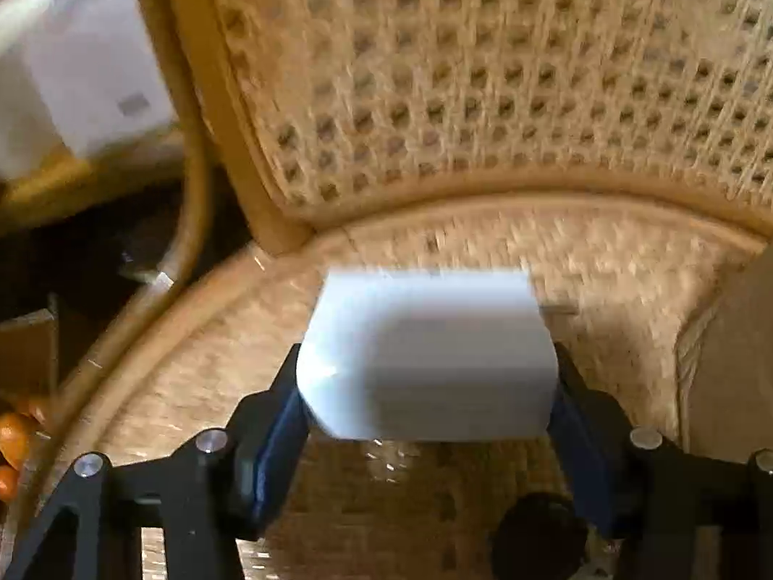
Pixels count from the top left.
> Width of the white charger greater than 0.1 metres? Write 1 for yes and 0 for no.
0
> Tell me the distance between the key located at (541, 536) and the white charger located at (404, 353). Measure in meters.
0.078
